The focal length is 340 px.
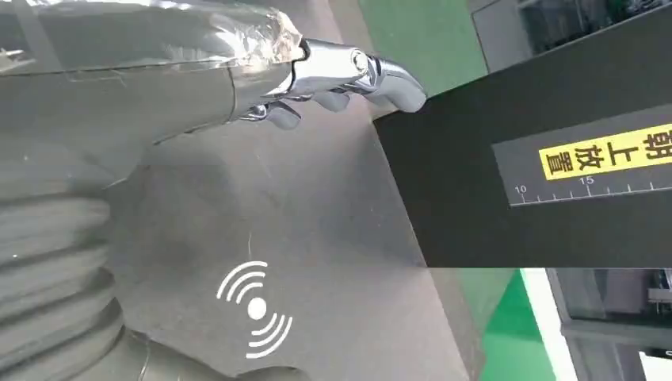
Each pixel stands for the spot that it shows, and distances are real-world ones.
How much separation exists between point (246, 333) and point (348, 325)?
2.99 inches

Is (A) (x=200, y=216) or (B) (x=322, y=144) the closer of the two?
(A) (x=200, y=216)

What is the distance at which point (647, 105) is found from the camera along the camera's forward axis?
166 mm

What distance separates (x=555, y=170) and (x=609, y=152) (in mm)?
27

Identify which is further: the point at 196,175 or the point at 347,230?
the point at 347,230

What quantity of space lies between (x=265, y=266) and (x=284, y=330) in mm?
38

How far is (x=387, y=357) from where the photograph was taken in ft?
0.814

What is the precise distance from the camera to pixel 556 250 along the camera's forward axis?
21.8 cm

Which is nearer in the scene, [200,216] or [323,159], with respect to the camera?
[200,216]

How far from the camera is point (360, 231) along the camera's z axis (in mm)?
248

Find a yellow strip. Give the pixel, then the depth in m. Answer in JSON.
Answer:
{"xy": [605, 153], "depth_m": 0.183}

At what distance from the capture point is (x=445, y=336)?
0.305m

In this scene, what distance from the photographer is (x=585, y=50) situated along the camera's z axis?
174 millimetres

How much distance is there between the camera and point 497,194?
0.230 m

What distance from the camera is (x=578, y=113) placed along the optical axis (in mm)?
185

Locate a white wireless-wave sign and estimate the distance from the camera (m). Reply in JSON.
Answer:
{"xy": [256, 310], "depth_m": 0.180}

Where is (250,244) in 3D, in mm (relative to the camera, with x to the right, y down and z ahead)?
(-49, 28, 183)

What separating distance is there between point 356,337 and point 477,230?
11.6 cm

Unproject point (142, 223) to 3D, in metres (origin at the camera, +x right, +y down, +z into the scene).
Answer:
(-0.086, 0.014, 0.146)
